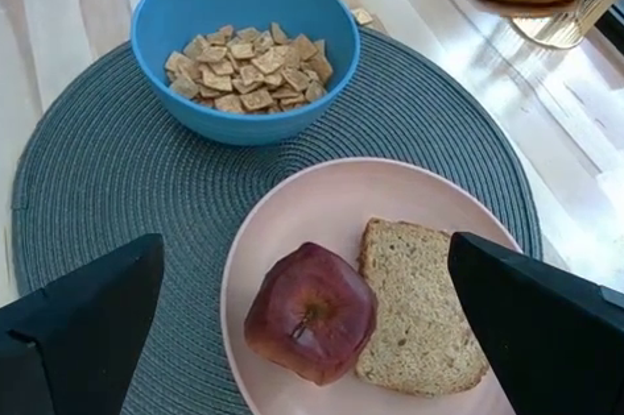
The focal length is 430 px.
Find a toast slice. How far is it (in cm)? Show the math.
Pixel: (424, 359)
Edges: (421, 394), (427, 228)
Size in the image = √((427 − 421)² + (394 − 228)²) = 166 px
Physical size ≈ 9.9 cm
Distance = focal length × physical size ÷ size in the image = 430 × 9.9 ÷ 166 = 25.6 cm
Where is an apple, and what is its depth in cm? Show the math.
Pixel: (309, 324)
Edges: (287, 368), (342, 258)
Size in the image = √((342 − 287)² + (368 − 258)²) = 123 px
Physical size ≈ 5.6 cm
Distance = focal length × physical size ÷ size in the image = 430 × 5.6 ÷ 123 = 19.6 cm
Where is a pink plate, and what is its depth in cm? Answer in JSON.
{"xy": [318, 207], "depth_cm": 29.3}
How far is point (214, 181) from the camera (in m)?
0.306
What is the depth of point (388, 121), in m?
0.350
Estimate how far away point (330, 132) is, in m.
0.338
